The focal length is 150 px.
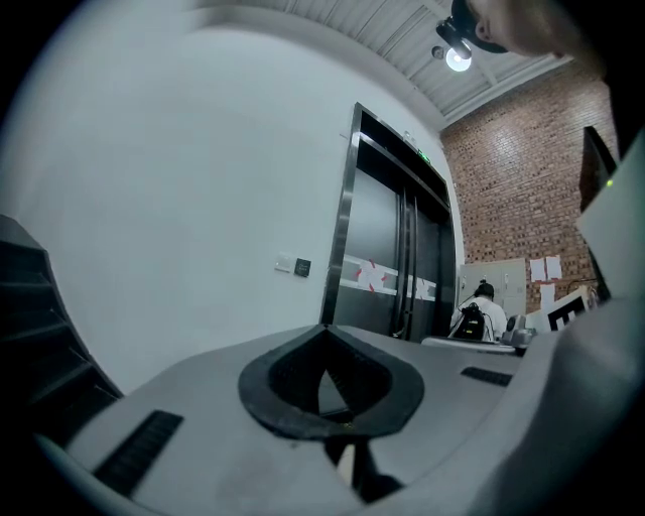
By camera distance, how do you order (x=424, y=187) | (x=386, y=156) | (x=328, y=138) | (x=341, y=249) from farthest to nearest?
1. (x=424, y=187)
2. (x=386, y=156)
3. (x=328, y=138)
4. (x=341, y=249)

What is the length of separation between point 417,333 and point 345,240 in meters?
1.45

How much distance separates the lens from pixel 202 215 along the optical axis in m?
0.64

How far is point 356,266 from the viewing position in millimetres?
1243

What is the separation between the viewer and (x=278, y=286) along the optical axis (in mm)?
781

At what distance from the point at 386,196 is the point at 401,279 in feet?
3.04

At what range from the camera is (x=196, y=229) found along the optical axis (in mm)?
624

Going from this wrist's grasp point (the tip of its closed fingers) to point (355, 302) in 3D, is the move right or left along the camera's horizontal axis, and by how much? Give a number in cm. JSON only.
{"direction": "right", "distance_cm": 24.6}

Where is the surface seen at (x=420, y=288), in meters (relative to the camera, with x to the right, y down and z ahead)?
(1.131, 0.382, 1.581)

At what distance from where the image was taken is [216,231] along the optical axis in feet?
2.21

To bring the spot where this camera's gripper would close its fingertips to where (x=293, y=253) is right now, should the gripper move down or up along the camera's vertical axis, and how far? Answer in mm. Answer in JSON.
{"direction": "up", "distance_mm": 69}

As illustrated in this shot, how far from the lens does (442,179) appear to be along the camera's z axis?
1954 millimetres

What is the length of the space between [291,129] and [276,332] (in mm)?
1375

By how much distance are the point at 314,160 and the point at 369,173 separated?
2.574 ft

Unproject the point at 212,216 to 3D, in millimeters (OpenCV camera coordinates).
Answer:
(-577, -207, 668)

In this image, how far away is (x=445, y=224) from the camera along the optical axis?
6.299 feet

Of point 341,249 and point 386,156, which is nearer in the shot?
point 341,249

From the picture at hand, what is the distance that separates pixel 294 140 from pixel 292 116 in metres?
0.30

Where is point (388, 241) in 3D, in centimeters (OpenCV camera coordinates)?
(65.2, -15.0, 146.1)

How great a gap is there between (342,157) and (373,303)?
1.27 meters

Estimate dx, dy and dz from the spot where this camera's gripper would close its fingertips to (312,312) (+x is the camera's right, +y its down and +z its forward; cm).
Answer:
(-7.1, 27.5, 73.5)

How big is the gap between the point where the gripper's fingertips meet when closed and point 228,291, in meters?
0.74

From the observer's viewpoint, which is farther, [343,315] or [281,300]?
[343,315]

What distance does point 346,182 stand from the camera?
3.397 feet

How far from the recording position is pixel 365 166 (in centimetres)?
146.0

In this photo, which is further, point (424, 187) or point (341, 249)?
point (424, 187)

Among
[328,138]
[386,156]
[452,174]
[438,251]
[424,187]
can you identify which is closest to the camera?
[328,138]
